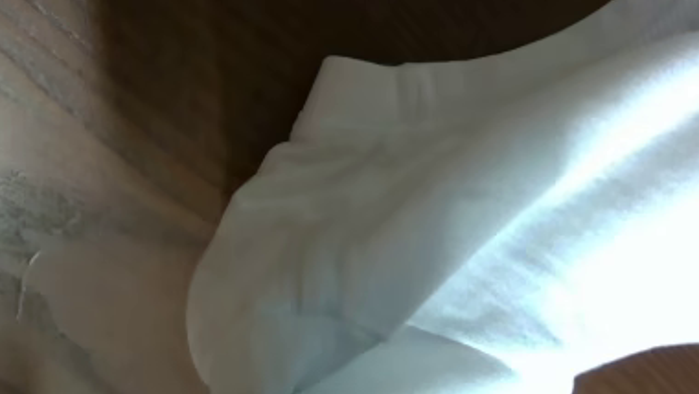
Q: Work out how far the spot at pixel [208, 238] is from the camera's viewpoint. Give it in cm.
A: 18.1 centimetres
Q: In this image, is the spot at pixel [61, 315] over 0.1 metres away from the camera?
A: Yes
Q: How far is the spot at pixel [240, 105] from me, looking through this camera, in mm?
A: 172 millimetres
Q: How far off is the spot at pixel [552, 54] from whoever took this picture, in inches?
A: 8.1 inches
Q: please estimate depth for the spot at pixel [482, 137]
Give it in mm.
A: 190 millimetres
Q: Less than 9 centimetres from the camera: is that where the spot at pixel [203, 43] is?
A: No
